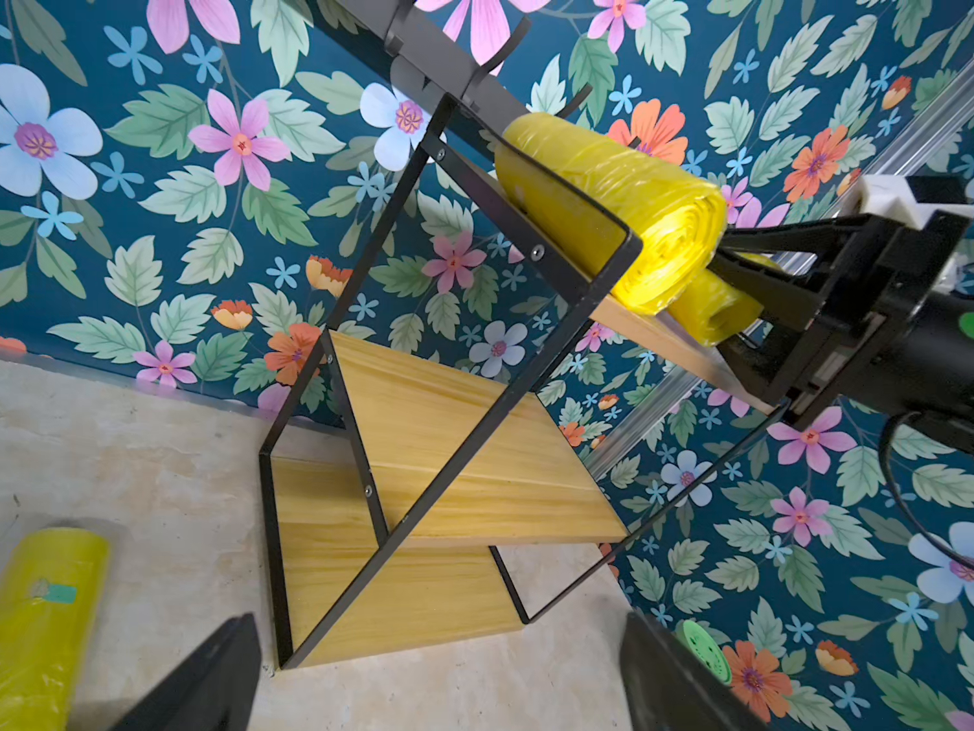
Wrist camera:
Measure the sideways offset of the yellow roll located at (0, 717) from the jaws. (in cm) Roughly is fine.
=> It comes to 22 centimetres left.
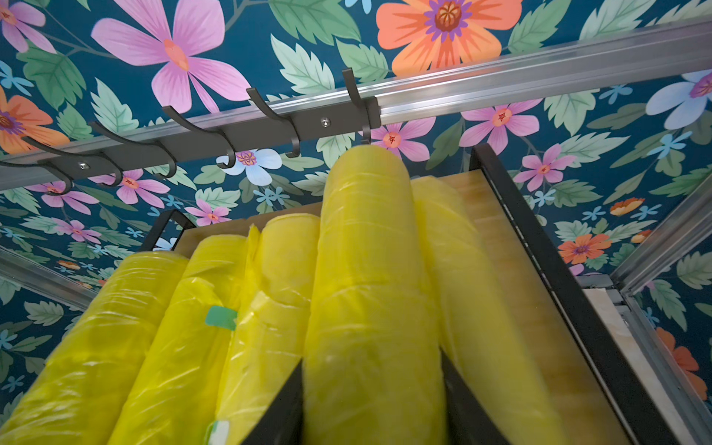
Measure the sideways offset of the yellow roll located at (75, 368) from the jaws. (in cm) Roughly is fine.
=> It comes to 14 centimetres left.
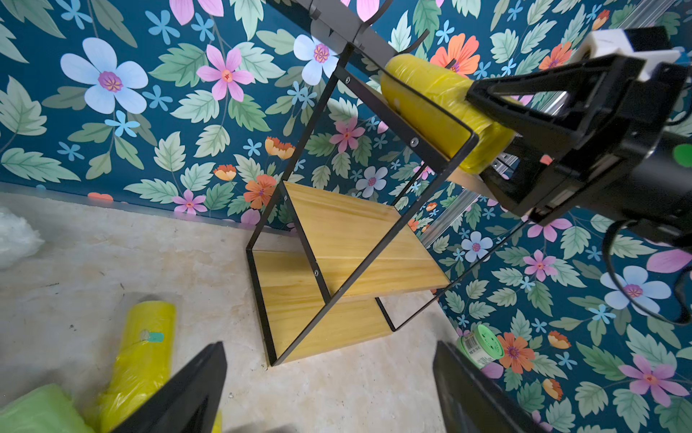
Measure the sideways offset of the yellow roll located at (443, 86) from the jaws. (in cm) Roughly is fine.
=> It comes to 9 centimetres right.
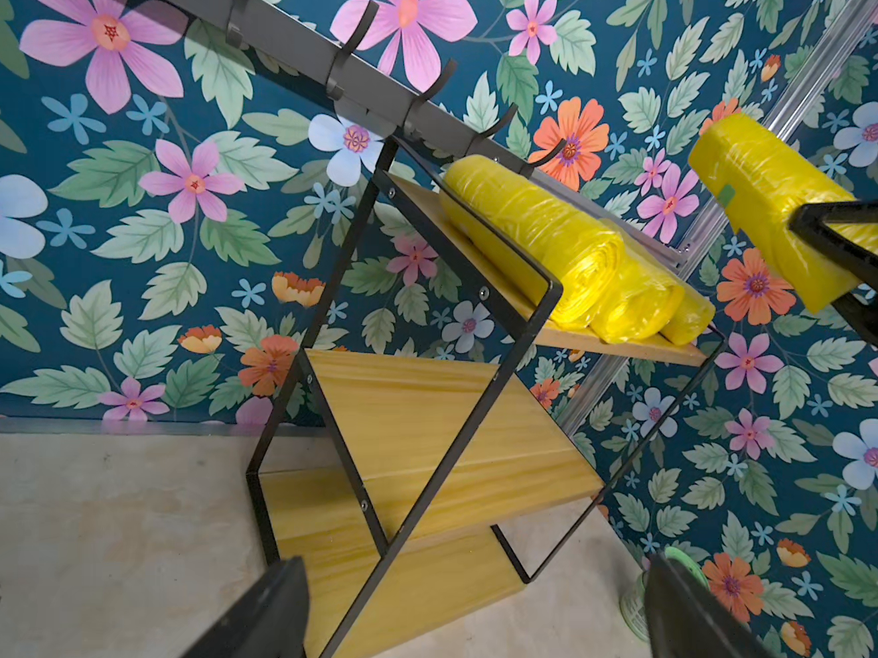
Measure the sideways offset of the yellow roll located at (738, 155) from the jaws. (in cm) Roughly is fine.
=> It comes to 16 centimetres right.
